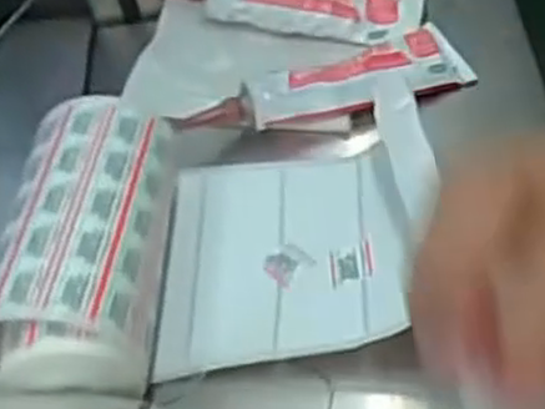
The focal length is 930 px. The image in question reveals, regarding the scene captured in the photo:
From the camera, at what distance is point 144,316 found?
331mm

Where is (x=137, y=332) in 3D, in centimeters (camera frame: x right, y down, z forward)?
(-4.5, 4.4, 32.5)

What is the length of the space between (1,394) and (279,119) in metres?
0.17

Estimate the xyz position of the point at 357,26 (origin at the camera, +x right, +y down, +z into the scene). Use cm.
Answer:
(4.2, -8.8, 45.8)

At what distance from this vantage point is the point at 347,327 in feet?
1.11

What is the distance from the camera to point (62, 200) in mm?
348

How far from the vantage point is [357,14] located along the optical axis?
0.46m

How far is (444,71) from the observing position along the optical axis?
1.415 ft

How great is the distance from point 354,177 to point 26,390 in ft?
0.53

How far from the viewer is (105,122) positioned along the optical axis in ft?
1.22

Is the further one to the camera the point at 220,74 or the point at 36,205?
the point at 220,74

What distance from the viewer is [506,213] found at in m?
0.19

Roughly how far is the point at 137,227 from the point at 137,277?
0.068 feet

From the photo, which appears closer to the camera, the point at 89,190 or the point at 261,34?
the point at 89,190

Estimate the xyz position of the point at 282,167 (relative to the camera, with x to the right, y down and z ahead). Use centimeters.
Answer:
(0.5, -1.6, 41.3)

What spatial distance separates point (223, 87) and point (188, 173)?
0.208 ft

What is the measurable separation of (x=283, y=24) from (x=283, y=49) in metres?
0.01

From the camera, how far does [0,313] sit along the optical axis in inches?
12.44

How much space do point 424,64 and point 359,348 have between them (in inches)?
6.18

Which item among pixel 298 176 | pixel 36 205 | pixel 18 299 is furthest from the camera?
pixel 298 176

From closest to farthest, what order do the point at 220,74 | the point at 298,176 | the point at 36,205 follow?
the point at 36,205
the point at 298,176
the point at 220,74

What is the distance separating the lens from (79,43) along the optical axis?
0.51m
